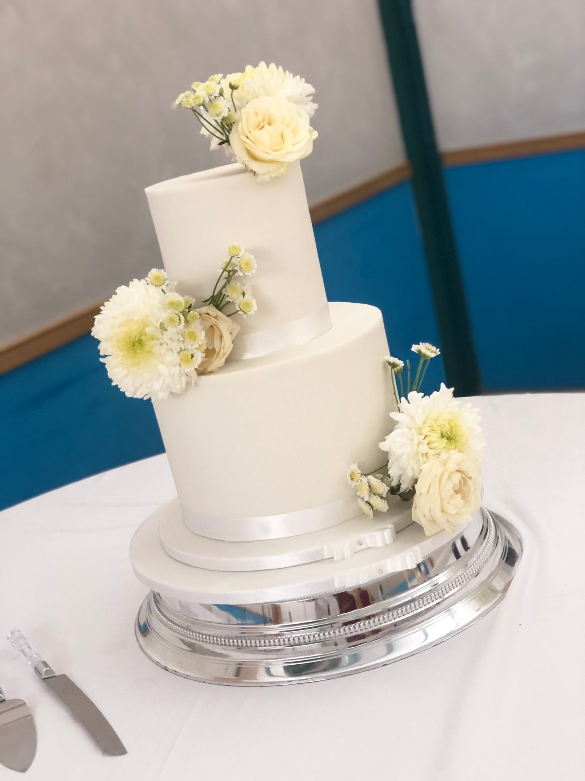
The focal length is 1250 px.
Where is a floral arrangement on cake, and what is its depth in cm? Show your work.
Position in the image: (426, 453)
Endpoints: (425, 342), (426, 534)
Apparent size = √((426 − 425)² + (534 − 342)²) = 192 px
Actual size ≈ 17.9 cm
Depth = focal length × actual size / apparent size = 1250 × 17.9 / 192 = 116.5 cm
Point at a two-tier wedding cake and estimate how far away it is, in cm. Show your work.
Position in the image: (290, 429)
Endpoints: (196, 82), (346, 672)
Apparent size = √((346 − 196)² + (672 − 82)²) = 609 px
Actual size ≈ 58.0 cm
Depth = focal length × actual size / apparent size = 1250 × 58.0 / 609 = 119.0 cm
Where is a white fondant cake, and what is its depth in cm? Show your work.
Position in the image: (281, 394)
Endpoints: (237, 165), (293, 534)
Apparent size = √((293 − 237)² + (534 − 165)²) = 373 px
Actual size ≈ 36.0 cm
Depth = focal length × actual size / apparent size = 1250 × 36.0 / 373 = 120.6 cm
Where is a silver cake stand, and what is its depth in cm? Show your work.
Position in the image: (330, 614)
Endpoints: (143, 651), (511, 576)
Apparent size = √((511 − 143)² + (651 − 576)²) = 376 px
Actual size ≈ 35.2 cm
Depth = focal length × actual size / apparent size = 1250 × 35.2 / 376 = 117.0 cm
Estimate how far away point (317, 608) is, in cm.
115.9
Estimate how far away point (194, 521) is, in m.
1.272
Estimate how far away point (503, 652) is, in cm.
110.0
